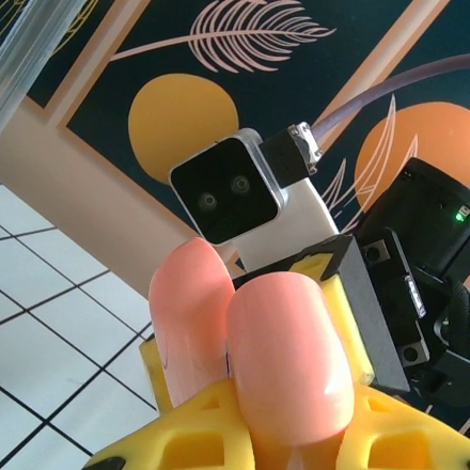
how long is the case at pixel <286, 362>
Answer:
Roughly 0.031 metres
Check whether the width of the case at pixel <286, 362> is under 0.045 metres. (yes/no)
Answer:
Yes
